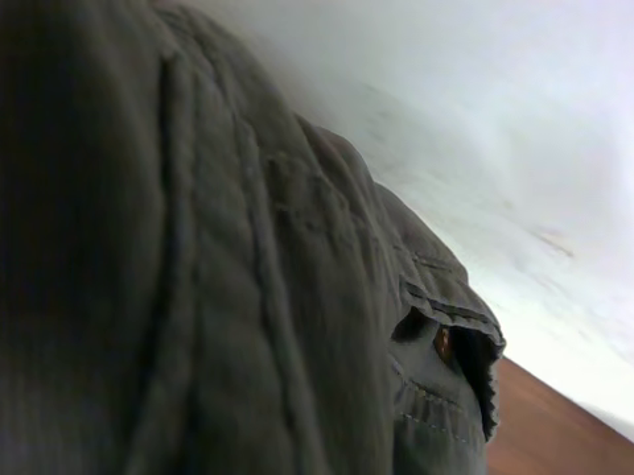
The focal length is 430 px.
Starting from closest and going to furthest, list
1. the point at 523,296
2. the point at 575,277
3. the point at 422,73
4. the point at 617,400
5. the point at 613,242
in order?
the point at 422,73, the point at 613,242, the point at 575,277, the point at 523,296, the point at 617,400

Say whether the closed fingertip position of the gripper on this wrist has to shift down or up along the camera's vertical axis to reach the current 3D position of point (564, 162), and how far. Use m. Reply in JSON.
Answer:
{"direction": "up", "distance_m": 0.075}

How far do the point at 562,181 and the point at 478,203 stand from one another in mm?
57

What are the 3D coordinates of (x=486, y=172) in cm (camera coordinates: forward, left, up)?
(26.2, -10.4, 4.0)

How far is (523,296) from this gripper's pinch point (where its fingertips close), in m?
0.307

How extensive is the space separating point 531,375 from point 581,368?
0.211 ft

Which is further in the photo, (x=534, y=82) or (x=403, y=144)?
(x=403, y=144)

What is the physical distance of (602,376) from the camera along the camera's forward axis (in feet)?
1.302

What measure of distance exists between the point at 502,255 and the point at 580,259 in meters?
0.052

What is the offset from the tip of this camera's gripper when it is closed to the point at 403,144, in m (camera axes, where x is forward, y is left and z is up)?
(0.181, -0.056, 0.094)

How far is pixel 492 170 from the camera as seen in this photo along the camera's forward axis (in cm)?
25.9

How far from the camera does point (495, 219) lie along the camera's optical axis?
0.292 m

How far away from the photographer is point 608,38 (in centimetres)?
17.3

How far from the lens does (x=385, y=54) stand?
229 mm

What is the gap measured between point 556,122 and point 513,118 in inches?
0.82

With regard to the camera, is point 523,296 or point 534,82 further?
point 523,296

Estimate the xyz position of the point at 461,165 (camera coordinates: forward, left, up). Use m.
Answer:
(0.268, -0.091, 0.045)

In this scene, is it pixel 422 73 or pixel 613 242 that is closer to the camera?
pixel 422 73

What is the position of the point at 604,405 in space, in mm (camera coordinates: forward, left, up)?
(443, -303, -177)

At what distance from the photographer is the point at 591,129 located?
0.208 m

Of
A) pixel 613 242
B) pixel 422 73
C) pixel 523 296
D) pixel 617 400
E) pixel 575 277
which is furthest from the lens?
pixel 617 400

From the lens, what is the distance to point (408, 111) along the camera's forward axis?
0.829ft

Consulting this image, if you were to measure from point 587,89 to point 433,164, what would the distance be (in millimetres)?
99

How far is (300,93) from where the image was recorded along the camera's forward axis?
0.283 meters

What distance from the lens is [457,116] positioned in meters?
0.240

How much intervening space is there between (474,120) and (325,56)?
0.305 ft
